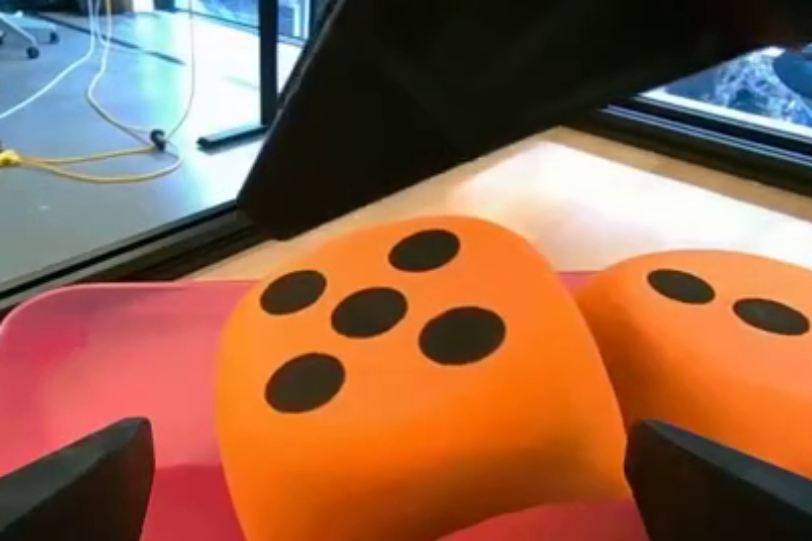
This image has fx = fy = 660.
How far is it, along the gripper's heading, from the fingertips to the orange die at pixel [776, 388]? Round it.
5cm
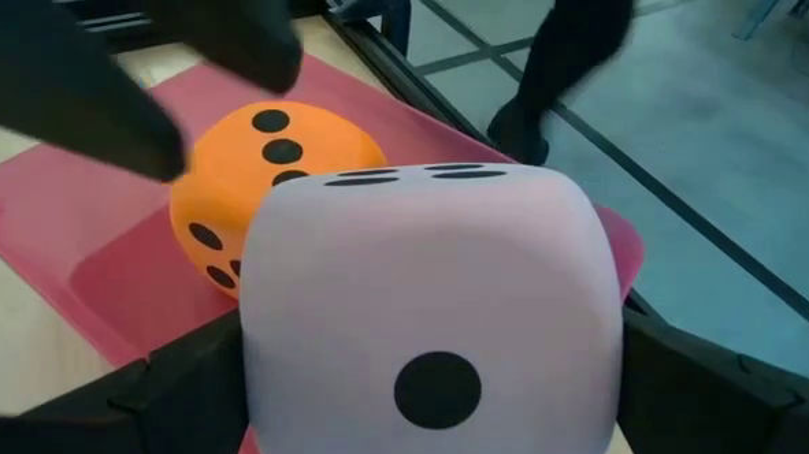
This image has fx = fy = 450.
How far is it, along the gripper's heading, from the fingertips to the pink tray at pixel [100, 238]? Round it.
15cm
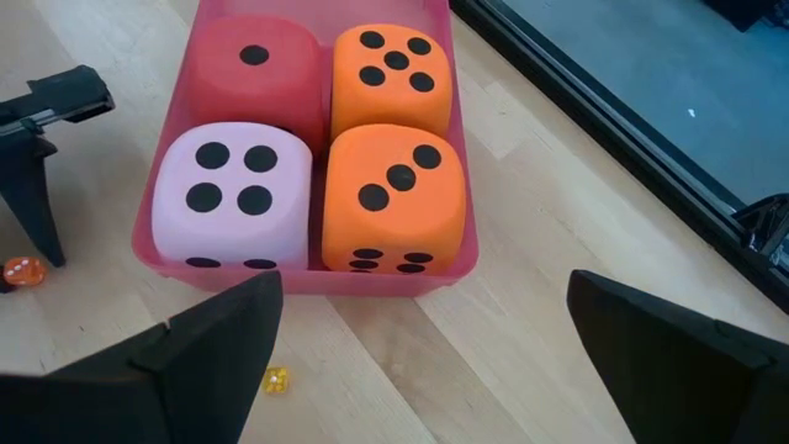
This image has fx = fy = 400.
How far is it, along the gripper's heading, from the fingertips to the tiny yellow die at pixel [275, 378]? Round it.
10cm
